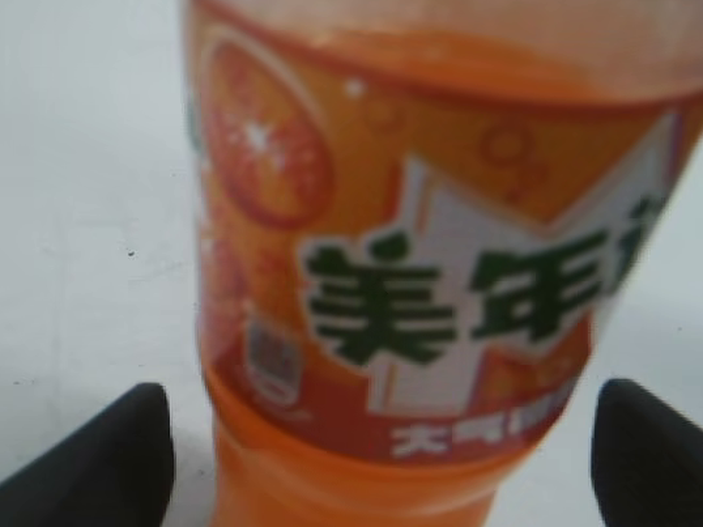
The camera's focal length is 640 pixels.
Operator: depth of the surface at 16,446
(Unit: inches) Just the number.
Robot: 7.3
Operator: Would you say the surface at 603,339 or the surface at 196,389 is farther from the camera?
Robot: surface at 603,339
Operator: Does the surface at 653,289 or the surface at 542,489 sit farther from the camera?
Robot: surface at 653,289
Operator: What's the camera's distance to the surface at 38,311? (Unit: inches) Just the number.
Robot: 8.7
Operator: Is the surface at 178,287 less than 5.4 inches out from the lens?
Robot: no
